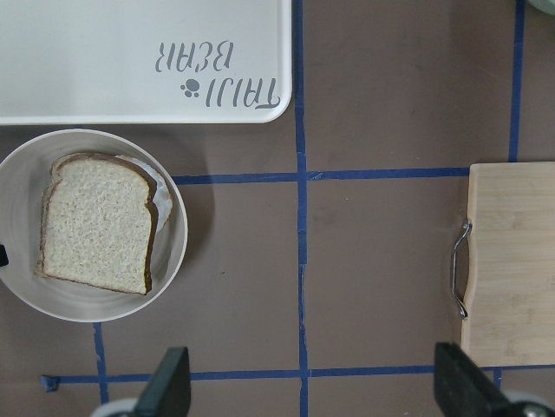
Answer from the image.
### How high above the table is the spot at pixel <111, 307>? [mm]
22 mm

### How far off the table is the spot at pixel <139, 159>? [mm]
30 mm

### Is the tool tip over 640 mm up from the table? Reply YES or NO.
NO

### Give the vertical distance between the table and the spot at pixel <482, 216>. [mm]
16 mm

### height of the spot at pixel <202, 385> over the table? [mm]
0 mm

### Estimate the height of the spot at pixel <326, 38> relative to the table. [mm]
0 mm

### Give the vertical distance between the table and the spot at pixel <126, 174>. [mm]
51 mm

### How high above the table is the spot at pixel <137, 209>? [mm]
50 mm

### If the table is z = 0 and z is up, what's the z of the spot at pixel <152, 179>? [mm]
38 mm

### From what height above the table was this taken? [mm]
456 mm

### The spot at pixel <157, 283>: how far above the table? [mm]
23 mm

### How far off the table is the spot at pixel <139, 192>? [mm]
51 mm

